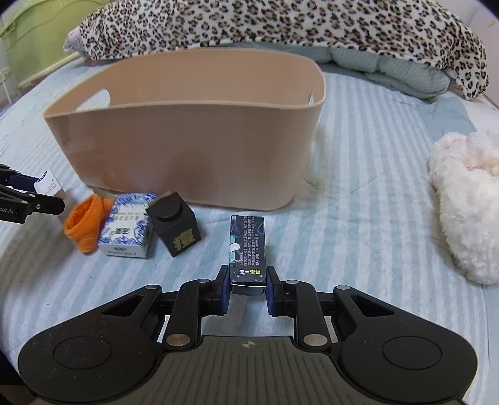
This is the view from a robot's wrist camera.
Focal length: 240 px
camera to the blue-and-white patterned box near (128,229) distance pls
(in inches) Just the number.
7.2
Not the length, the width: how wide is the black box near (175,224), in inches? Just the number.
1.3
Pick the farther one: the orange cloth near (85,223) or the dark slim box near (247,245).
orange cloth
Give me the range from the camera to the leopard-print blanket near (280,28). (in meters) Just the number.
0.440
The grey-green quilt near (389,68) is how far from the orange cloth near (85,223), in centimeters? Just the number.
73.0
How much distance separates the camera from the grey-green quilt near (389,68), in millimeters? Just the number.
452
